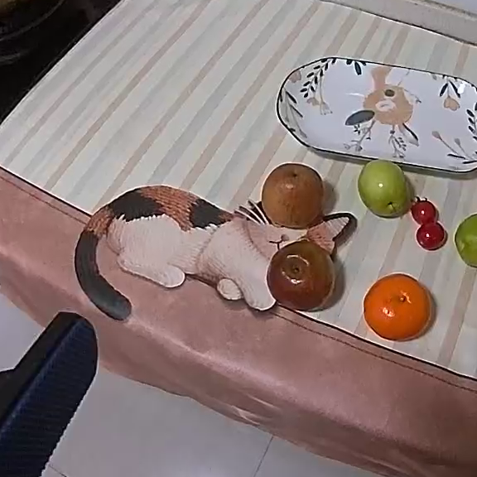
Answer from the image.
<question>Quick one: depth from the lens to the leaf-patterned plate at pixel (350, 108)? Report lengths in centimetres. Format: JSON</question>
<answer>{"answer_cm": 63.4}</answer>
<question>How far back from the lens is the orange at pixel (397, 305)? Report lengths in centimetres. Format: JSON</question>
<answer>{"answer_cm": 44.0}</answer>
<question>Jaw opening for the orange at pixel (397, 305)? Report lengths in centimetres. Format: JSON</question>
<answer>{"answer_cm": 6.2}</answer>
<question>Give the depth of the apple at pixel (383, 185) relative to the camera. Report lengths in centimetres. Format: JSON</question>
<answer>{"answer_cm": 51.7}</answer>
